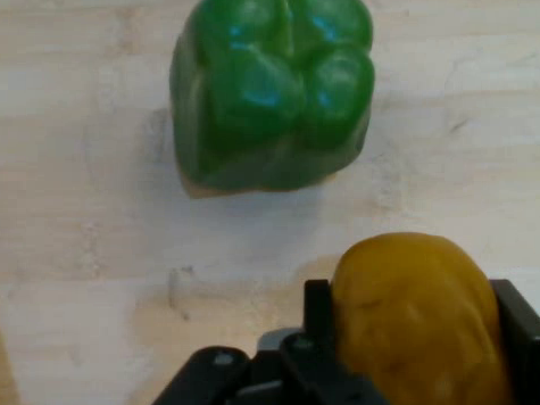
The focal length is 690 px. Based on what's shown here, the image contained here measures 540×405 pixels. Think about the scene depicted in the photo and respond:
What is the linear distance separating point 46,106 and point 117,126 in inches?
1.29

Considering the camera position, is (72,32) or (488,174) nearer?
(488,174)

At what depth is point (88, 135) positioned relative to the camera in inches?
11.41

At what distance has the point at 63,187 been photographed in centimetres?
28.6

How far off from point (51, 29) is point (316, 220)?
14.3 cm

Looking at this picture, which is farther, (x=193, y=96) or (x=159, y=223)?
(x=159, y=223)

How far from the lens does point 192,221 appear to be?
27.7 cm

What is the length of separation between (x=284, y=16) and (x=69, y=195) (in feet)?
0.413

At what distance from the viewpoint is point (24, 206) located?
0.286m

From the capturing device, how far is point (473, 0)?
284 millimetres

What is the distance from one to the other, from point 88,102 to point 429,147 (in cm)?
14.3

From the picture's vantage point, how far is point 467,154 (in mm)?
271

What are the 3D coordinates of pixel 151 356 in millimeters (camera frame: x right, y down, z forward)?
(-46, 60, 268)

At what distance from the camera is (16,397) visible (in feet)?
0.889

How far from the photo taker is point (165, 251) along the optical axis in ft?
0.905

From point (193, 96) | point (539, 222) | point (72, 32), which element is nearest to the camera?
point (193, 96)

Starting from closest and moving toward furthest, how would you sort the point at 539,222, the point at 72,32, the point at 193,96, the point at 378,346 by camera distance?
the point at 378,346 → the point at 193,96 → the point at 539,222 → the point at 72,32

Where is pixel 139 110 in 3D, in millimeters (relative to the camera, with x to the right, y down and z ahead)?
(-55, -39, 290)

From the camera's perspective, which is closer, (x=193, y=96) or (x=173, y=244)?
(x=193, y=96)

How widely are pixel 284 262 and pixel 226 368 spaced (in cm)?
14.0

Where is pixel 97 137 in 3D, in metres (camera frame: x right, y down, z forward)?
(-0.072, -0.027, 0.289)

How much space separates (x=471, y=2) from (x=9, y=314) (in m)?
0.225

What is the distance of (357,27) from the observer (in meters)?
0.219
